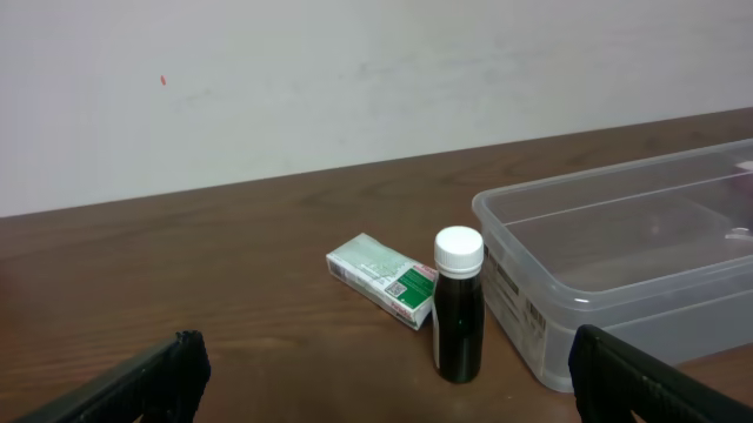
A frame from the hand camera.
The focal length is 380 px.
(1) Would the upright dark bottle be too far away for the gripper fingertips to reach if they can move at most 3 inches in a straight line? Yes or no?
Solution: yes
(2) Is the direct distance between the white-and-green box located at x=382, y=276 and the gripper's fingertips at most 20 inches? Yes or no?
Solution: yes
